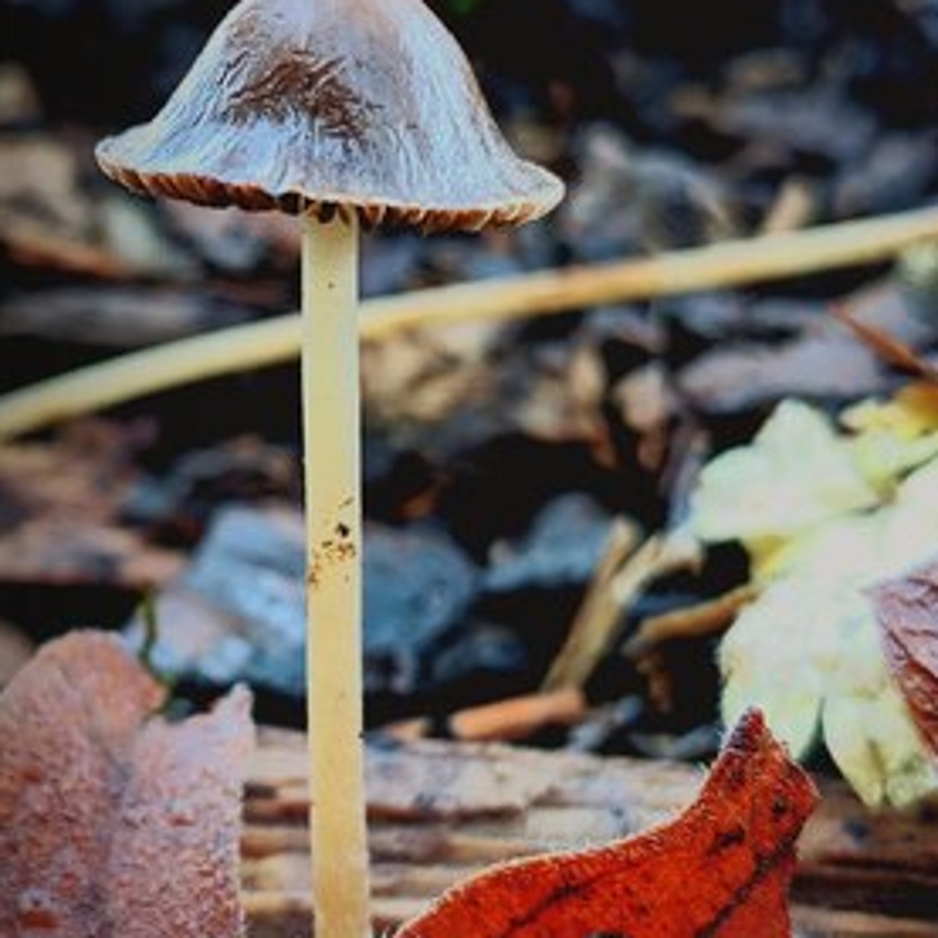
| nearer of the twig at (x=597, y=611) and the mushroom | The mushroom |
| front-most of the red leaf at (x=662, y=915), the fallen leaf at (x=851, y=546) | The red leaf |
